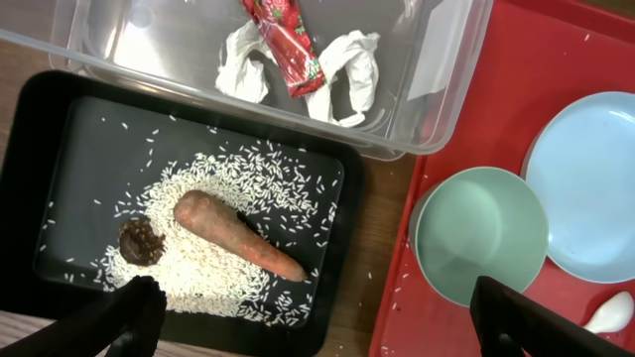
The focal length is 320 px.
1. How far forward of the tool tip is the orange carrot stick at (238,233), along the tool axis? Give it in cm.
14.8
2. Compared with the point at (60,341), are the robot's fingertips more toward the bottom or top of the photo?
top
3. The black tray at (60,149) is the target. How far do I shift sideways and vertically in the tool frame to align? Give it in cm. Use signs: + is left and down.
(22.2, 2.5)
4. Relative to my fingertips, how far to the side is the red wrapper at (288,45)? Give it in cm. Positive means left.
2.4
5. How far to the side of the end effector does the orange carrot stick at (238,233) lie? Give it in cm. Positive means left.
6.5
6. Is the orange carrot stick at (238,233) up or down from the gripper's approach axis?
down
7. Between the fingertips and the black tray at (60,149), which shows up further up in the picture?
the black tray at (60,149)
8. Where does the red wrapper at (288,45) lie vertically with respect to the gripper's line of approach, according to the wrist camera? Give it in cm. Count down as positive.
-5.5
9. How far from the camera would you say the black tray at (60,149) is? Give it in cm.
27.4
